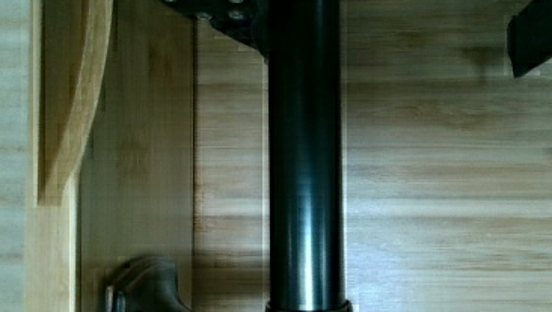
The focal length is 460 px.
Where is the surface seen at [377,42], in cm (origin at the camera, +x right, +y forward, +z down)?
(4.5, 20.2, -5.0)

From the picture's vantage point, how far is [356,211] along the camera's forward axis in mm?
200

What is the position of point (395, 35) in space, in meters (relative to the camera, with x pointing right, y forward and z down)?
(0.052, 0.201, -0.053)

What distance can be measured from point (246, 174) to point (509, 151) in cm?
11.3

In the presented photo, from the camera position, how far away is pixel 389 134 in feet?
0.657

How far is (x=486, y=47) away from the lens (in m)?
0.197

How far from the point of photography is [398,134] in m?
0.200

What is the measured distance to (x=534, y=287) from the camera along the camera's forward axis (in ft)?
0.627

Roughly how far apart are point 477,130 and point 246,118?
0.100m

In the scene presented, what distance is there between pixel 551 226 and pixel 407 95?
82mm

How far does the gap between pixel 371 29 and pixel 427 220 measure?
8.7cm

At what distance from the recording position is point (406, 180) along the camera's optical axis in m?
0.199

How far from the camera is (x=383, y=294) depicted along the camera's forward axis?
197 mm

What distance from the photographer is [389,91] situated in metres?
0.201

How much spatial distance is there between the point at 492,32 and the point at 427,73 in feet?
0.107

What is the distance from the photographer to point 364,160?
0.660 ft

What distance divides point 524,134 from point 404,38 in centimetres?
6.5

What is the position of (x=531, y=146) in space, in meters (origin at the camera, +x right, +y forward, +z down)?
(0.109, 0.193, -0.004)
